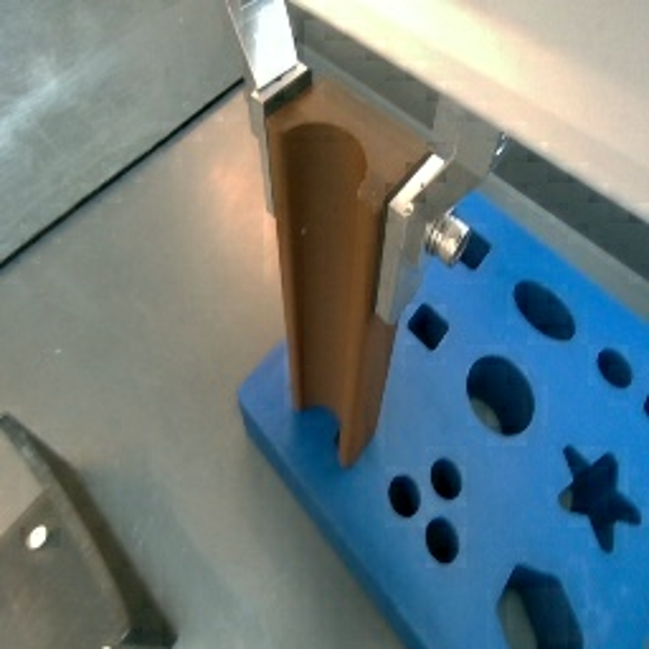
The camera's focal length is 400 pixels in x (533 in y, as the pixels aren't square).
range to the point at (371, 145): 11.8 centimeters
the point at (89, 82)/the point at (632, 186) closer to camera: the point at (632, 186)
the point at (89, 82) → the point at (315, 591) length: 39.5 centimeters
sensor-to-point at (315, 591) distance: 24.9 centimeters
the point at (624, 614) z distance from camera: 20.2 centimeters
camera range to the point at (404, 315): 27.5 centimeters
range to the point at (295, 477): 23.3 centimeters
